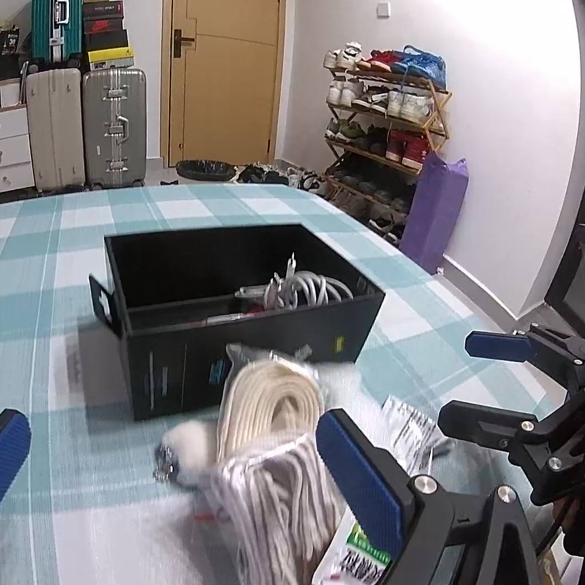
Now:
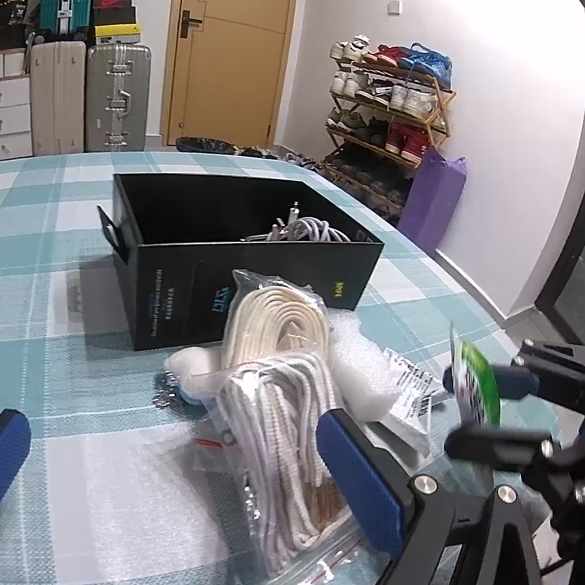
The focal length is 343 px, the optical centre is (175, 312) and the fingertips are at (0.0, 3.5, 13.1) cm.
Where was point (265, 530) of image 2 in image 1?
out of view
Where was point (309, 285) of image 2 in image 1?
[307, 345]
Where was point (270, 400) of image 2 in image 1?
[260, 490]
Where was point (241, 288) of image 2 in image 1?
[234, 365]
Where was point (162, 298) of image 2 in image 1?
[156, 377]
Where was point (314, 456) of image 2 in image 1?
[305, 531]
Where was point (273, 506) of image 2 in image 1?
[264, 580]
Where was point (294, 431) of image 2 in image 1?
[285, 512]
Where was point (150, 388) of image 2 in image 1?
[149, 462]
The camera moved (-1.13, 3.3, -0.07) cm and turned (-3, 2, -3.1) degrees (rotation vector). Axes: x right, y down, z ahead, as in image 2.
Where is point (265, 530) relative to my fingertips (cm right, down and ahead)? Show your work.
In image 1: out of view, so can't triangulate
Depth by eye ≈ 11.2 cm
Right of the camera ≈ 3.6 cm
Down from the camera ≈ 8.6 cm
Offset = (right, down, depth) - fingertips = (3.6, 8.6, 11.2) - (0.0, 3.5, 13.1) = (3.6, 5.1, -1.9) cm
Would closing now pinch that exact spot? no
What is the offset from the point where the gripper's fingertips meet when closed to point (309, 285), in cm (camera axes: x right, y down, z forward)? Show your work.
In image 1: (307, 345)
Lens distortion: too large to triangulate
Depth by eye ≈ 21.1 cm
Right of the camera ≈ 8.8 cm
Down from the camera ≈ -1.8 cm
Offset = (right, down, depth) - fingertips = (8.8, -1.8, 21.1) - (0.0, 3.5, 13.1) = (8.8, -5.3, 8.0) cm
Would closing now pinch that exact spot? no
